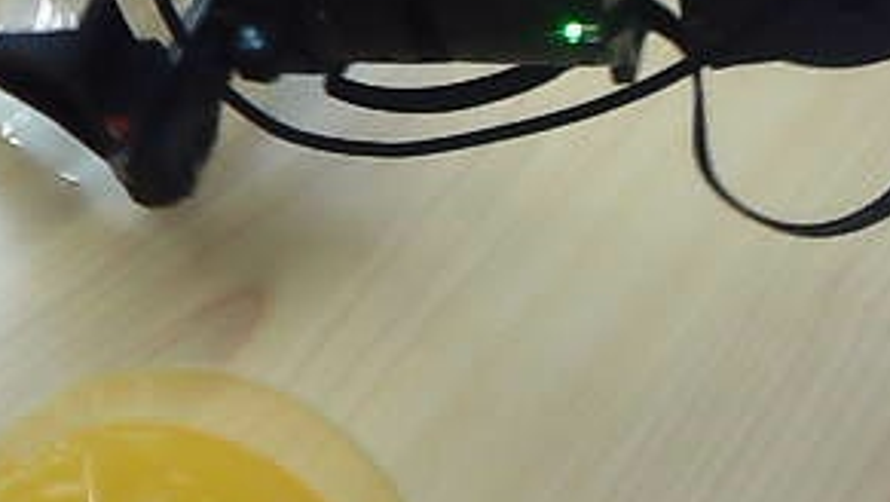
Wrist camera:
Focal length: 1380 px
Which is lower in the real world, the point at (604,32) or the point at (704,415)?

The point at (704,415) is lower.

